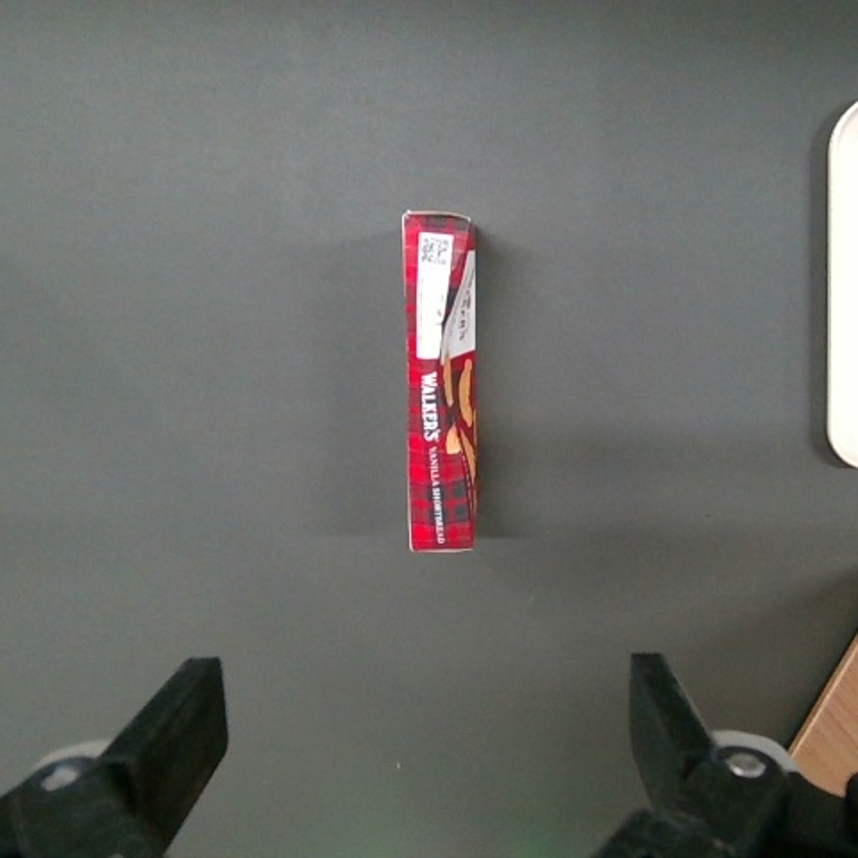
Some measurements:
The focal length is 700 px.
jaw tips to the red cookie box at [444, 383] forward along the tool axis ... 0.28 meters.
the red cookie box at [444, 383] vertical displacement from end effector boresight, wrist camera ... 0.04 meters up.
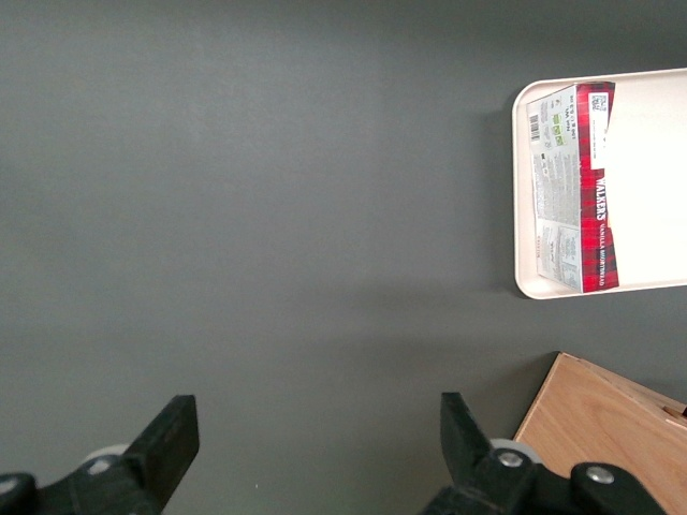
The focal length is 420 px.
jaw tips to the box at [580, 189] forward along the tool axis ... 0.27 meters.
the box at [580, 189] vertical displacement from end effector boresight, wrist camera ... 0.08 meters up.
